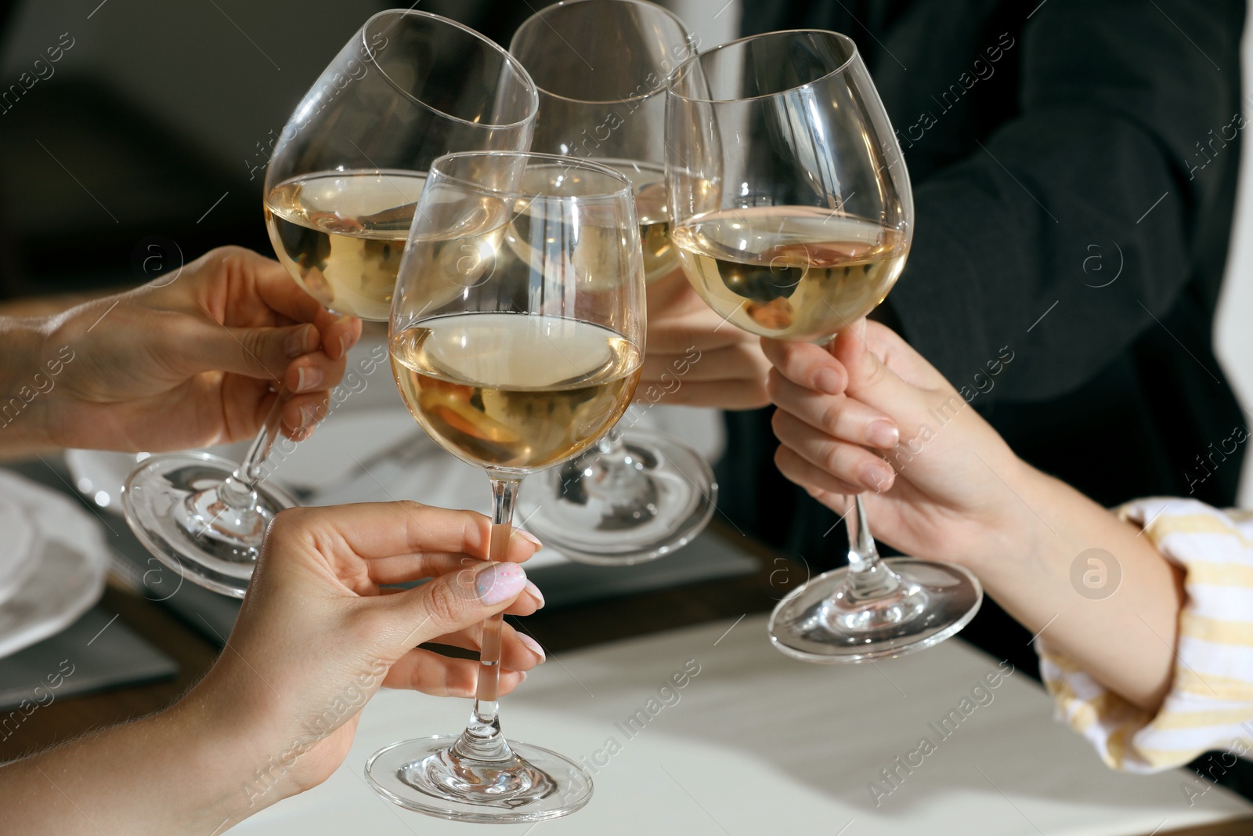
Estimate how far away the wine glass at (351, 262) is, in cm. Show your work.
Endpoints: (481, 33), (152, 554)
True size ~ 22.8 cm
Apparent size = sqrt((481 - 152)**2 + (554 - 33)**2) = 616 px
Focal length ~ 3350 px
Depth = focal length * true size / apparent size = 3350 * 22.8 / 616 = 124.0 cm
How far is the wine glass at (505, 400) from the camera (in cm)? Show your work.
Endpoints: (526, 155), (496, 821)
True size ~ 22.7 cm
Apparent size = sqrt((526 - 496)**2 + (821 - 155)**2) = 667 px
Depth = focal length * true size / apparent size = 3350 * 22.7 / 667 = 114.0 cm
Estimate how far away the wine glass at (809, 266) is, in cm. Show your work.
Endpoints: (758, 35), (881, 659)
True size ~ 23.5 cm
Apparent size = sqrt((881 - 758)**2 + (659 - 35)**2) = 636 px
Depth = focal length * true size / apparent size = 3350 * 23.5 / 636 = 123.8 cm
